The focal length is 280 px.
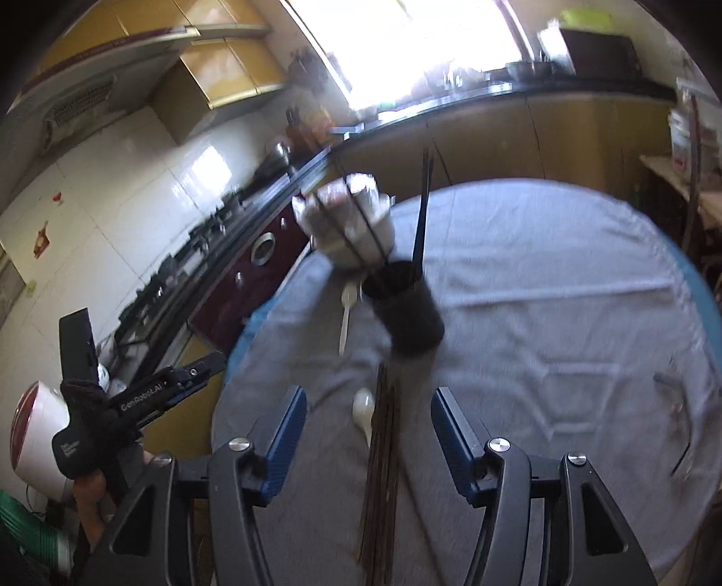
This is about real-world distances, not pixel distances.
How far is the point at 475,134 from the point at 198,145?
1308mm

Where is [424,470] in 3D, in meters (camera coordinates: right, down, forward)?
(0.060, 0.157, 0.250)

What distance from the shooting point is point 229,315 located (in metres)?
0.598

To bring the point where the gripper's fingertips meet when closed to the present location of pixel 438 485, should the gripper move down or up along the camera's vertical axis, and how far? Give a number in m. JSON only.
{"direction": "down", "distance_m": 0.130}

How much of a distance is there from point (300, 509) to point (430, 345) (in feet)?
0.872

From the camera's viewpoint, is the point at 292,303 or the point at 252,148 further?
the point at 252,148

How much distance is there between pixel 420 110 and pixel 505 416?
1.108m

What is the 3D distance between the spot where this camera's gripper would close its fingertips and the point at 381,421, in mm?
199

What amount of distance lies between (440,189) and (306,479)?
1.162 m

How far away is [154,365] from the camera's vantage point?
0.422m

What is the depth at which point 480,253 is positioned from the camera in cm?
42.8

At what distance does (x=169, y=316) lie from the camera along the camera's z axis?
1.576 ft

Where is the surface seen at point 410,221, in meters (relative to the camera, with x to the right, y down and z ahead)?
(0.104, -0.223, 0.609)

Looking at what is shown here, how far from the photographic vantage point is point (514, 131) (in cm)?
78.2

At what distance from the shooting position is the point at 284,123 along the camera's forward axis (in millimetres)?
1428

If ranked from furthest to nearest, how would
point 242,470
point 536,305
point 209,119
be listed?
point 209,119 → point 536,305 → point 242,470

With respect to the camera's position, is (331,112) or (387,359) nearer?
(387,359)

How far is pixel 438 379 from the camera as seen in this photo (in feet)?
1.039

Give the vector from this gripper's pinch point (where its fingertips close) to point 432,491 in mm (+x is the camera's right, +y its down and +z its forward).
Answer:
(65, 136, 102)

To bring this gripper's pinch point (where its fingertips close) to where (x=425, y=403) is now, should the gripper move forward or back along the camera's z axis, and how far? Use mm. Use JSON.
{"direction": "forward", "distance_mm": 174}

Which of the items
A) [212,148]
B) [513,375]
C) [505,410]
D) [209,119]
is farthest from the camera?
[212,148]

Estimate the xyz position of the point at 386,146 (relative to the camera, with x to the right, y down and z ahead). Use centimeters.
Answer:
(8.6, -71.4, 99.6)

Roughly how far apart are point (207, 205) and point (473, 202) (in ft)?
3.888

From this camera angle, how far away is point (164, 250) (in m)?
0.918

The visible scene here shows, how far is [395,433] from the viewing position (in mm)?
292

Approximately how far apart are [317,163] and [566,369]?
106.4 cm

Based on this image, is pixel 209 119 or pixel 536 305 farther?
pixel 209 119
